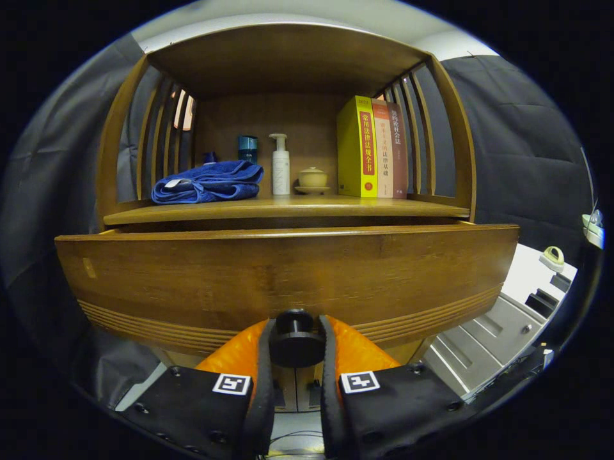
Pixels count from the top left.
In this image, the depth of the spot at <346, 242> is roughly 14.6 centimetres.
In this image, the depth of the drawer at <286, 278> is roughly 14.5 centimetres.
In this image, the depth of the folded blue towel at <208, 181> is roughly 30.0 centimetres.
